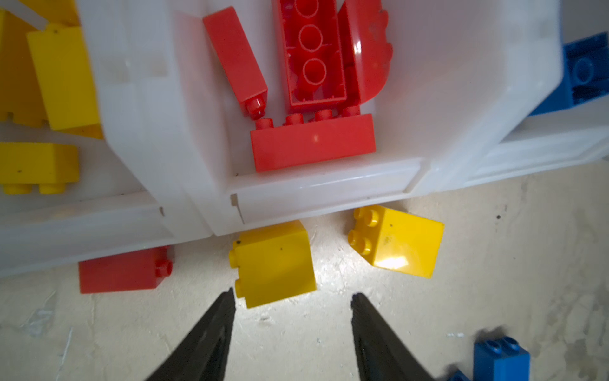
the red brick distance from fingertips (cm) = 9.5
